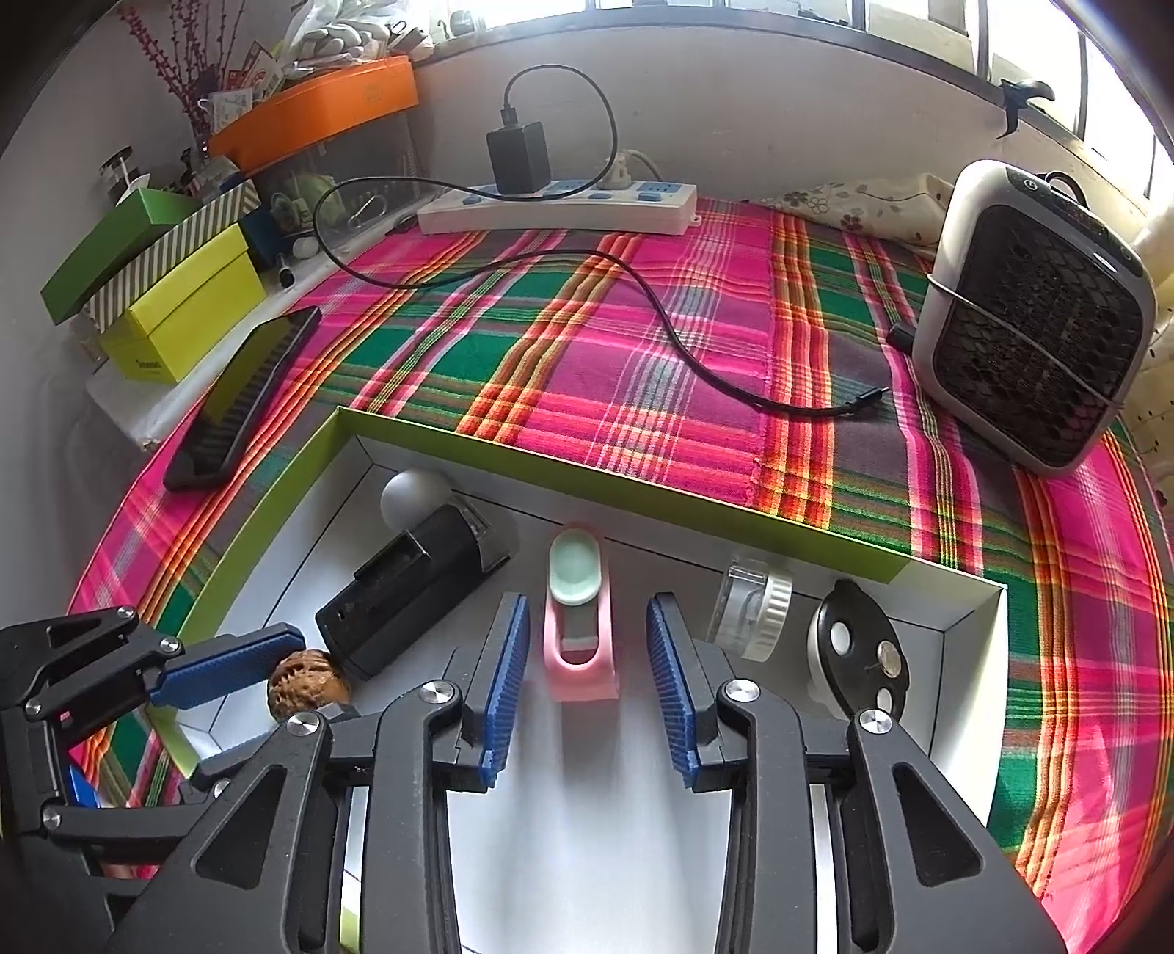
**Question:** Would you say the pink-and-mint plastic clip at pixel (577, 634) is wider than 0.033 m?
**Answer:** no

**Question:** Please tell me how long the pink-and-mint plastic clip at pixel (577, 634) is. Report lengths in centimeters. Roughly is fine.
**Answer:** 5 cm

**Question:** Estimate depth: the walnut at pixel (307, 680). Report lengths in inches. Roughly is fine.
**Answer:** 4 in

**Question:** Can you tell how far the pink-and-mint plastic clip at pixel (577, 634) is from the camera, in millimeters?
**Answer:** 112 mm

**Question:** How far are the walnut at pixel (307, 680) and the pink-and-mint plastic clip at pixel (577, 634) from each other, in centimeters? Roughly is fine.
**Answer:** 8 cm

